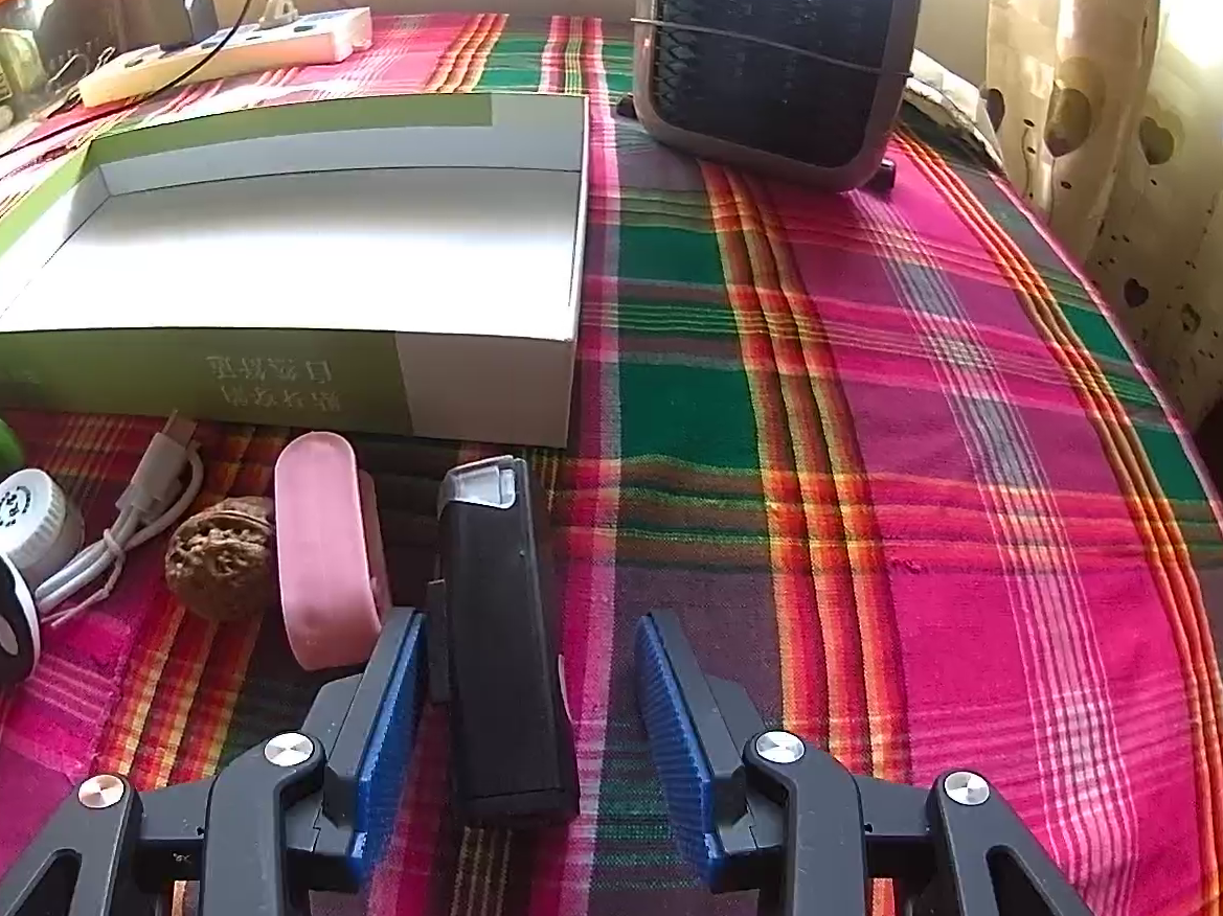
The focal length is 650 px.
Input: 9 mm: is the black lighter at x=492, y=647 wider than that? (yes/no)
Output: Yes
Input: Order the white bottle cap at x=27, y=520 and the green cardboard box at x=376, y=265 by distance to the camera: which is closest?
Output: The white bottle cap
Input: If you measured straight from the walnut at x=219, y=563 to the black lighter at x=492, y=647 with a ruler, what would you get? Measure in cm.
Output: Roughly 5.7 cm
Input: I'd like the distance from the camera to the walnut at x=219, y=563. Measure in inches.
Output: Roughly 4.5 in
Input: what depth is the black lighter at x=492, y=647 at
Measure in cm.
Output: Roughly 10.4 cm
